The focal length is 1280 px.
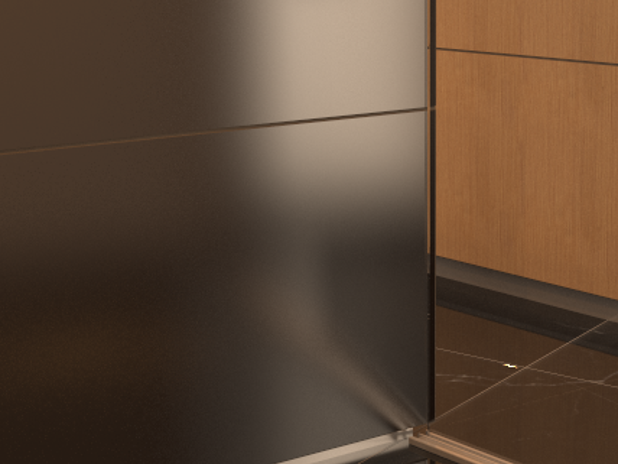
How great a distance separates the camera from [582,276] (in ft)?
9.98

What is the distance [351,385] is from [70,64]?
1.14 m

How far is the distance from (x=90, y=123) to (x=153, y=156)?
0.17m

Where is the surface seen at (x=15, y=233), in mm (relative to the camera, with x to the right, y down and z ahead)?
(-642, 2, 2863)

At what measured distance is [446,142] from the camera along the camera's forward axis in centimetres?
331

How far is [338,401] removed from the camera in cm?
339

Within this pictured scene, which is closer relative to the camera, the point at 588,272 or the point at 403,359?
the point at 588,272

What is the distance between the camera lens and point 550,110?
303 cm

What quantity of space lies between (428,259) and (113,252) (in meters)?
0.89

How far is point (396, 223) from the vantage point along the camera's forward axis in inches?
133

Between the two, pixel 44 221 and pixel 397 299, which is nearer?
pixel 44 221

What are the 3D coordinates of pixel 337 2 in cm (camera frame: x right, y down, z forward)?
(7, -57, 315)

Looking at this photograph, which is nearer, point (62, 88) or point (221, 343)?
point (62, 88)

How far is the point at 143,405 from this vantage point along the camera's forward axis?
3104 mm

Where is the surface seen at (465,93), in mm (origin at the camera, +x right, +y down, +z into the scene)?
(398, -353, 3229)

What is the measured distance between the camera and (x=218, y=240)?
3117 millimetres

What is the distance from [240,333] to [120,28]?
811 mm

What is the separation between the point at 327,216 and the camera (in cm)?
326

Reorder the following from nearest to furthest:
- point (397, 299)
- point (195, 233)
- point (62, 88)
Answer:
point (62, 88) → point (195, 233) → point (397, 299)

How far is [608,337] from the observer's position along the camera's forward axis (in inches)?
119

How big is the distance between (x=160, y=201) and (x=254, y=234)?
268mm

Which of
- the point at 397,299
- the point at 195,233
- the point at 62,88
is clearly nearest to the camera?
the point at 62,88

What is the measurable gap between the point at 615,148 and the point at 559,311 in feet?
1.48
